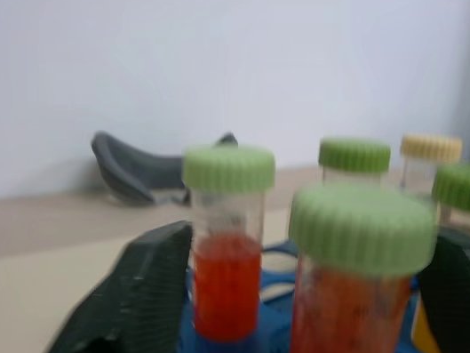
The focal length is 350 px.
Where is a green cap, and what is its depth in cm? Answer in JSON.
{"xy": [368, 231], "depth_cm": 6.7}
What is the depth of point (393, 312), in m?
0.078
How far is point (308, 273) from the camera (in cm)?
8.0
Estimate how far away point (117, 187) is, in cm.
40.4
